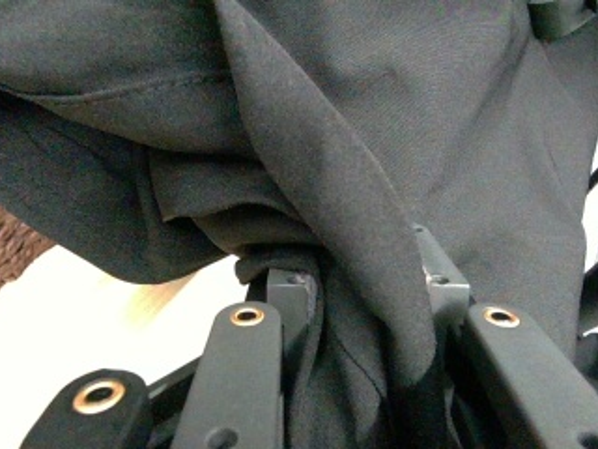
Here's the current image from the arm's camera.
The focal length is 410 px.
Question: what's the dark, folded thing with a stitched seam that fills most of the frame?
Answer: a piece of dark cloth, likely a garment

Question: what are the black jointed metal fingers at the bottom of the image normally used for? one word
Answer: Gripping

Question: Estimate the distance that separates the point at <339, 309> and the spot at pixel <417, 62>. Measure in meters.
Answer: 0.086 meters

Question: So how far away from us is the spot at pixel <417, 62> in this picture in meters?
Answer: 0.127 meters

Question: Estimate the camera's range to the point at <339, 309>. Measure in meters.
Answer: 0.085 meters

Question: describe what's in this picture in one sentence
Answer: Black gripper fingers are holding a bunched-up piece of dark cloth above a pale, light-colored surface.

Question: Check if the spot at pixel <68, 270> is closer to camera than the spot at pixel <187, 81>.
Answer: nope

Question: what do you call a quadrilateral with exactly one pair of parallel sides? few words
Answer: a trapezoid (trapezium in the UK)

